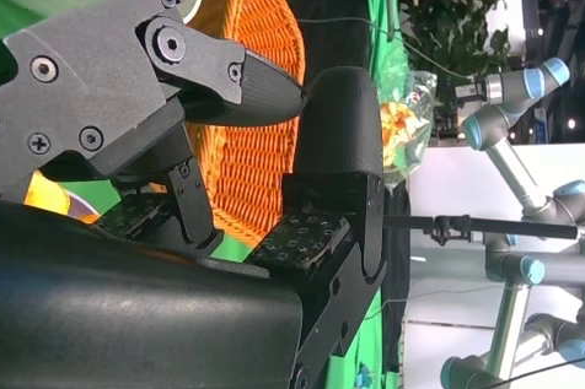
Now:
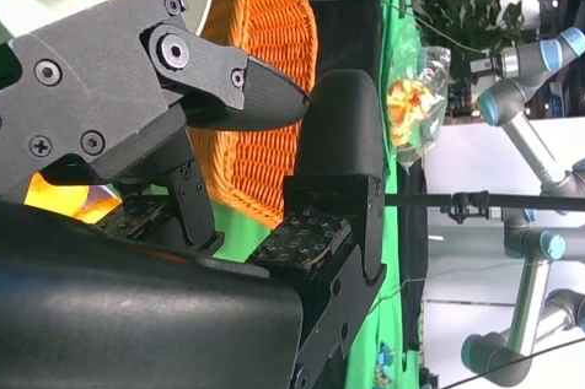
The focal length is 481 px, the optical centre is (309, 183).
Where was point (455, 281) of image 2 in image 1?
[436, 303]
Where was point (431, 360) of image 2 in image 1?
[411, 382]
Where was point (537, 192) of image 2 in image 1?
[518, 216]
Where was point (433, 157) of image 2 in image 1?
[417, 180]
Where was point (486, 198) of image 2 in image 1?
[467, 222]
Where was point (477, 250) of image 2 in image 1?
[458, 273]
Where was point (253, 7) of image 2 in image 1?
[243, 28]
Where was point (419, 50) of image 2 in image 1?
[406, 74]
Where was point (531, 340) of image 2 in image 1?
[510, 364]
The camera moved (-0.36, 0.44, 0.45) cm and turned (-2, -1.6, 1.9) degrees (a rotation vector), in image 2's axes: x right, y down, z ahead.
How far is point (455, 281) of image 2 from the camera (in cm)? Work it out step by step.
Match in image 1: (436, 303)
Lens distortion: small
Corrected for the turn = (436, 303) rotated by (2, 1.6, -1.9) degrees = (453, 282)
Disparity in x = 453 - 455 = -2 px, too small to triangulate
Estimated depth ≈ 181.0 cm
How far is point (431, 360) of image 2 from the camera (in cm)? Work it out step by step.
Match in image 1: (411, 382)
Lens distortion: small
Corrected for the turn = (411, 382) rotated by (2, 1.6, -1.9) degrees = (430, 360)
Disparity in x = 430 - 431 = -1 px, too small to triangulate
Estimated depth ≈ 177.9 cm
